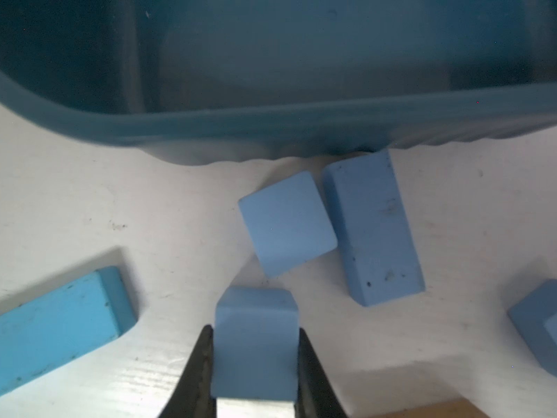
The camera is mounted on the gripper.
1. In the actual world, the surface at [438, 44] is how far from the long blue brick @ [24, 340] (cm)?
around 23.4 cm
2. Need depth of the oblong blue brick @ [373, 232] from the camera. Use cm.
around 10.7 cm
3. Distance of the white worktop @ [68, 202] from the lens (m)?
around 0.104 m
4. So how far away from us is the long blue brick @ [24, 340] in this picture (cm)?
around 8.8 cm
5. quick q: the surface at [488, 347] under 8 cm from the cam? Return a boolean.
false
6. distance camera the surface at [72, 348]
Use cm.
around 9.0 cm
